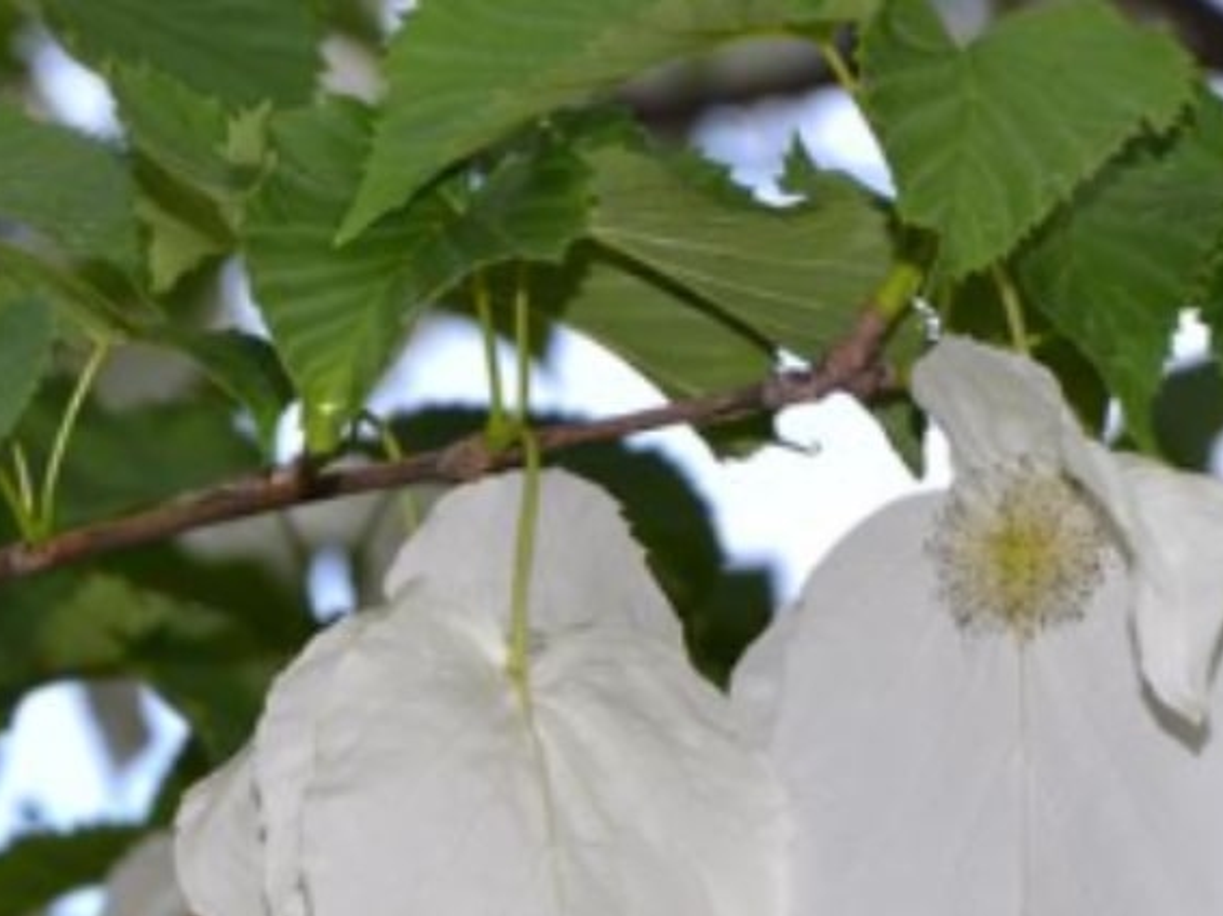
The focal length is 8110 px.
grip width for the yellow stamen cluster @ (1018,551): 23 millimetres
